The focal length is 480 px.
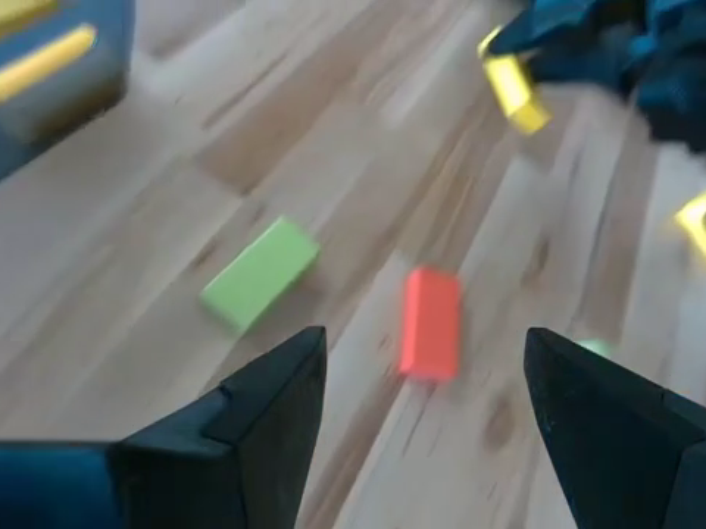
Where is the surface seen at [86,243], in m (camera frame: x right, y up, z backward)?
(-0.128, 0.010, -0.240)

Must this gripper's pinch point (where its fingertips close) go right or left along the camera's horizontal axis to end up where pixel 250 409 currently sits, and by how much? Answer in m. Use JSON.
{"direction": "left", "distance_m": 0.033}

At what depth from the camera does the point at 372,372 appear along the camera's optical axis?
0.260 m

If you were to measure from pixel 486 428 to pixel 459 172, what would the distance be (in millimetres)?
175

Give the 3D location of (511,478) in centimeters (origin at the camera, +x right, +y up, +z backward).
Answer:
(9.0, -12.1, -26.1)

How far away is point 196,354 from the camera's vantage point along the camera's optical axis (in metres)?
0.235

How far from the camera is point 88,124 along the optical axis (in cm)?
26.5

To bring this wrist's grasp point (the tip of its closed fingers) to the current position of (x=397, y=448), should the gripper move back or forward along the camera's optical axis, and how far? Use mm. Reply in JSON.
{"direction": "forward", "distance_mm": 140}

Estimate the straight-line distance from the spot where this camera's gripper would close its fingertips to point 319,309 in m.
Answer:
0.160

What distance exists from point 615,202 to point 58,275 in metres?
0.394

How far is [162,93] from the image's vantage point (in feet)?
0.936

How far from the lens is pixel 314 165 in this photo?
300mm

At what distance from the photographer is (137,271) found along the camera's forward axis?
0.793 feet

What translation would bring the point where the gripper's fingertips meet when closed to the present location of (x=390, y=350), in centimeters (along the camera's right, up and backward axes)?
(0.3, -2.9, -16.0)

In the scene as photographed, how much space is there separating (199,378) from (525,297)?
0.210 meters

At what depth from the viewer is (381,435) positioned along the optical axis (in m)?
0.248

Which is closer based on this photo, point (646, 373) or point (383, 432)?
point (383, 432)

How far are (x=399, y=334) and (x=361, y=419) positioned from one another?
0.053 meters

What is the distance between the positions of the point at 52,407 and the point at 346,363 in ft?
0.435

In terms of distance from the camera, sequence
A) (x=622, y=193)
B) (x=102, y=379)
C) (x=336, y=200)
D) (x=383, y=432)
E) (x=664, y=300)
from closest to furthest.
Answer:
(x=102, y=379), (x=383, y=432), (x=336, y=200), (x=664, y=300), (x=622, y=193)

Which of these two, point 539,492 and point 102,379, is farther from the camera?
point 539,492

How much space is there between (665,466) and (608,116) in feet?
1.479

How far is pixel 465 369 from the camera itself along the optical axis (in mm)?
279

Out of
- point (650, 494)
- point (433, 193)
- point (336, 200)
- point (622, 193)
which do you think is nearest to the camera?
point (650, 494)

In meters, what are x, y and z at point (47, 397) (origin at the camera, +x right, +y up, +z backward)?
(-0.129, -0.056, -0.210)

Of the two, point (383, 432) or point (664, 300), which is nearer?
point (383, 432)

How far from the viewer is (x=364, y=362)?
0.856 feet
